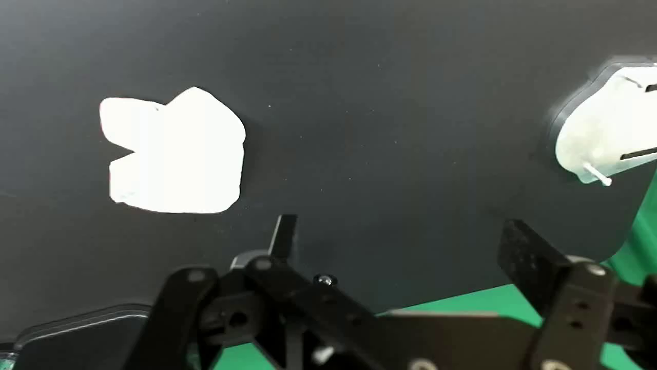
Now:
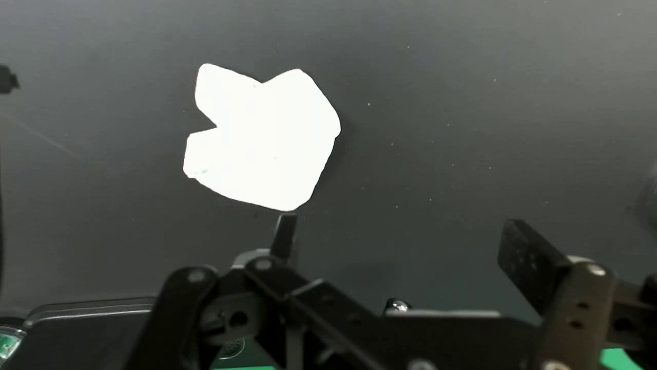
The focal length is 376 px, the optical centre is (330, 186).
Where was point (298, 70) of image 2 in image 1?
[195, 87]
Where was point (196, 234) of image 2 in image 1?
[146, 245]
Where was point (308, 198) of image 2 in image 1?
[237, 197]
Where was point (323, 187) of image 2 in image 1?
[248, 185]
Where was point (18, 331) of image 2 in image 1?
[11, 354]
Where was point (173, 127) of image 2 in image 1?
[93, 160]
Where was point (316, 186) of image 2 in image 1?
[241, 185]
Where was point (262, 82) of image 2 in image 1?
[164, 104]
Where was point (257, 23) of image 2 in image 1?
[143, 54]
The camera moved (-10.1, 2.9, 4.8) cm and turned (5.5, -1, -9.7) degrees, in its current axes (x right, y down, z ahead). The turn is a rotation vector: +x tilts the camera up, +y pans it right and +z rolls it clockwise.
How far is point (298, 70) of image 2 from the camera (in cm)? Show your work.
Match in image 1: (195, 87)
Lens distortion: small
Corrected for the turn = (195, 87) rotated by (-5.5, 1, 9.7) degrees = (220, 105)
Disparity in x = 220 − 298 = -78 px
Pixels from centre = 220 − 330 = -110 px
Depth = (focal length × move right − pixels from centre × move ahead) / disparity = (376 × (-10.1) − (-110) × 4.8) / (-78) = (-3797.6 − (-528)) / (-78) = -3269.6 / (-78) = 41.9 cm
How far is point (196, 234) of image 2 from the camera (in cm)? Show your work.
Match in image 1: (146, 245)
Lens distortion: small
Corrected for the turn = (146, 245) rotated by (-5.5, 1, 9.7) degrees = (141, 250)
Disparity in x = 141 − 196 = -55 px
Pixels from centre = 141 − 330 = -189 px
Depth = (focal length × move right − pixels from centre × move ahead) / disparity = (376 × (-10.1) − (-189) × 4.8) / (-55) = (-3797.6 − (-907.2)) / (-55) = -2890.4 / (-55) = 52.6 cm
